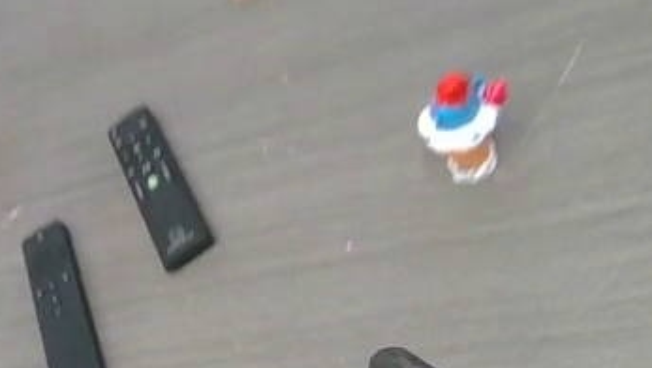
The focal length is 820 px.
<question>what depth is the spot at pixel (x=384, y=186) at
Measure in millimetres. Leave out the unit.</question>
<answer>519</answer>
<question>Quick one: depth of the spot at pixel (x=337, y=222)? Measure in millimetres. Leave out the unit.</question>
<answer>518</answer>
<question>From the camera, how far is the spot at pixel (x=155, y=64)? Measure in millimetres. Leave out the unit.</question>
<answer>671</answer>
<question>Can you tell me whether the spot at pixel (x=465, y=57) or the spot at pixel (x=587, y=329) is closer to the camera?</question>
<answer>spot at pixel (x=587, y=329)</answer>
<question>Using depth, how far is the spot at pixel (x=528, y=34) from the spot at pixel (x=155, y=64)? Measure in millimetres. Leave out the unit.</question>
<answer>296</answer>
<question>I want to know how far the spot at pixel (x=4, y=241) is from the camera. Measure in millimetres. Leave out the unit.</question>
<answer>637</answer>
